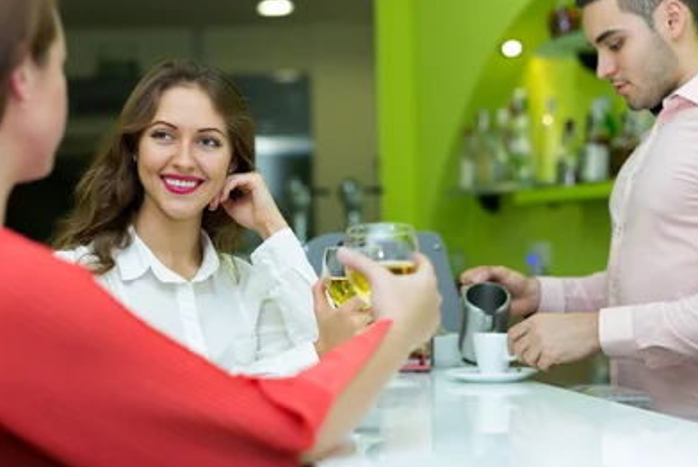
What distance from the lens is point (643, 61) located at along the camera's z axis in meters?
2.40

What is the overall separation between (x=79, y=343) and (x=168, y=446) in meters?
0.11

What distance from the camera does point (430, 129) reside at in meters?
5.27

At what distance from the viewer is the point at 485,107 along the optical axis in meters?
4.90

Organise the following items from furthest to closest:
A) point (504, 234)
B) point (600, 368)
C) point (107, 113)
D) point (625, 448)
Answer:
point (107, 113)
point (504, 234)
point (600, 368)
point (625, 448)

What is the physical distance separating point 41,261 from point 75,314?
0.19 ft

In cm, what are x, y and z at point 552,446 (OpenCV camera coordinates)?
(23, 25, 143)

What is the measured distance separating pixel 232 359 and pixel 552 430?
2.80ft

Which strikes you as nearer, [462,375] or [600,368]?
[462,375]

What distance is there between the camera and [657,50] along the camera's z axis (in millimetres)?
2392

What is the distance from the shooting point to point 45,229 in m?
9.47

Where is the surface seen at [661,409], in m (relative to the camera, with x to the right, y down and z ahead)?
(0.59, 0.33, 2.36)

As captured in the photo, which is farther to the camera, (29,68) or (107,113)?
(107,113)

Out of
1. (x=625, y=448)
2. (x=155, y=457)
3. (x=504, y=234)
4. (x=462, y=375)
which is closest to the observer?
(x=155, y=457)

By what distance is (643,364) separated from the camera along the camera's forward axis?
2.38 meters

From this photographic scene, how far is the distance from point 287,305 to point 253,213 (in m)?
0.22

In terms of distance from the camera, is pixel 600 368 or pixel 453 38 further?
pixel 453 38

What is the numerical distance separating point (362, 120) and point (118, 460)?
886 cm

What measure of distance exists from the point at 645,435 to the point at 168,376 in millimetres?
695

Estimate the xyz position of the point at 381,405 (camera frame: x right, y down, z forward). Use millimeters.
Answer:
(50, 261, 1888)

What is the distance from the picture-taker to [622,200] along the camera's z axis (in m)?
2.50

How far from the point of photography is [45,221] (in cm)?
945

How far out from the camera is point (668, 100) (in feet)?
7.86
